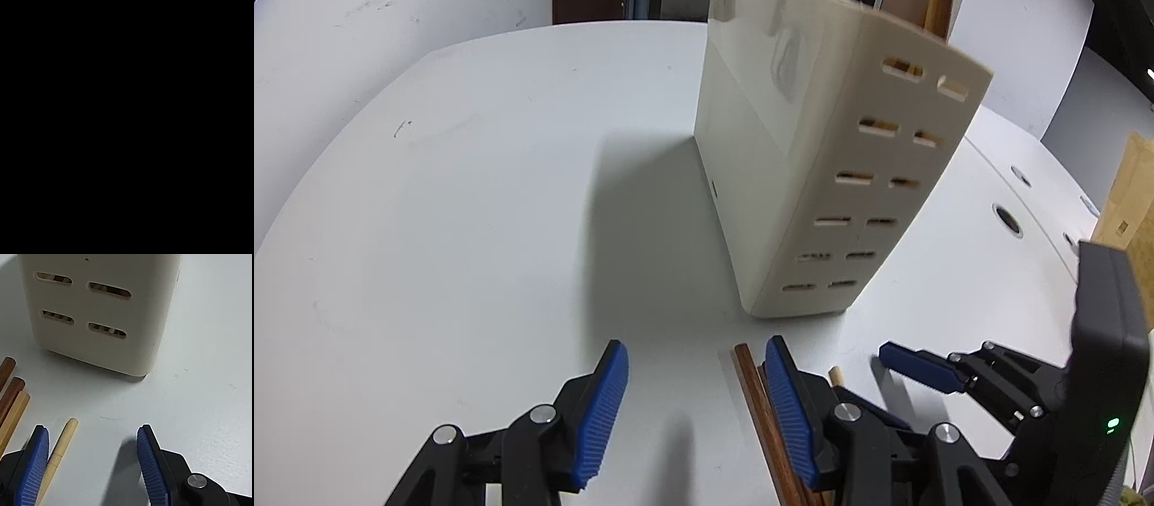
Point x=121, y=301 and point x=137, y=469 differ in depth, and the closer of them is point x=121, y=301.
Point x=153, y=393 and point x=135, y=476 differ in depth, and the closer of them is point x=135, y=476.
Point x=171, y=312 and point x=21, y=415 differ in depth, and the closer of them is point x=21, y=415.
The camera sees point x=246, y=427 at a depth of 0.157 meters.
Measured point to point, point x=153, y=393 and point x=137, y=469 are 0.050 meters apart.
